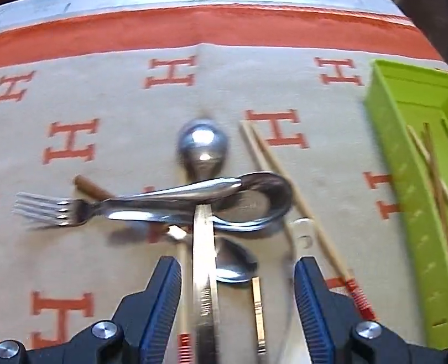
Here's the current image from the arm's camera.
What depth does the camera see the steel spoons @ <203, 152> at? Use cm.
25.6 centimeters.

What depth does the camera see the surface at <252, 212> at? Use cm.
23.9 centimeters.

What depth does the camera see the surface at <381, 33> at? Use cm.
39.6 centimeters.

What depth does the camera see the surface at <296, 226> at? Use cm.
20.1 centimeters.

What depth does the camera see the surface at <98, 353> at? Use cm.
6.9 centimeters.

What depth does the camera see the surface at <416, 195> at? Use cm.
22.0 centimeters.

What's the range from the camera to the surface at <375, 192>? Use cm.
25.7 centimeters.

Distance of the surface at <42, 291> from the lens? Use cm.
20.0 centimeters.

